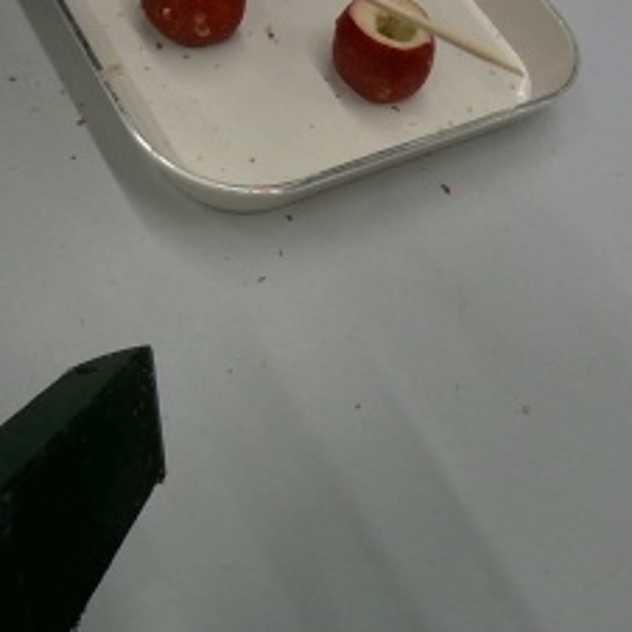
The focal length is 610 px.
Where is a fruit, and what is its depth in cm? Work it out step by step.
Position in the image: (384, 48)
Edges: (335, 37), (425, 76)
Size in pixels = √((425 − 335)² + (76 − 37)²) = 98 px
Physical size ≈ 2.9 cm
Distance from the camera = focal length × physical size / size in pixels = 610 × 2.9 / 98 = 18.1 cm
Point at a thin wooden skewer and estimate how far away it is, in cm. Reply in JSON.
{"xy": [479, 51], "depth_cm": 21.2}
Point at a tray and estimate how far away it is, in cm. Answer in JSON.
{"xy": [241, 113], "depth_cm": 17.4}
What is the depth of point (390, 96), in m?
0.183
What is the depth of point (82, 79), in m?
0.168
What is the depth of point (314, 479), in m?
0.140
